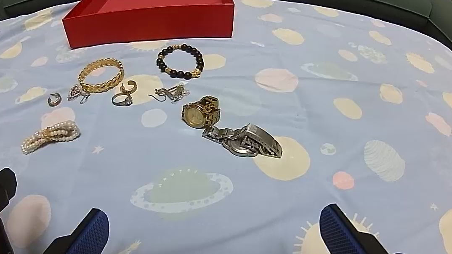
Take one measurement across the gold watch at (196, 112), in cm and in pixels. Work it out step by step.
Actual size: about 3.3 cm
Edges: (182, 112), (219, 112)
Size in pixels = 219 - 182 = 37 px
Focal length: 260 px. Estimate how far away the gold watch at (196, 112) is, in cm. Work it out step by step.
Distance = focal length * actual size / size in pixels = 260 * 3.3 / 37 = 23.2 cm
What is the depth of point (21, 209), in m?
0.17
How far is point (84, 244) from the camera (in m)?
0.08
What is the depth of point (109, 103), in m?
0.25
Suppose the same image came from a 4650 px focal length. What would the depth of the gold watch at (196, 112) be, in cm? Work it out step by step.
Distance = focal length * actual size / size in pixels = 4650 * 3.3 / 37 = 414.7 cm
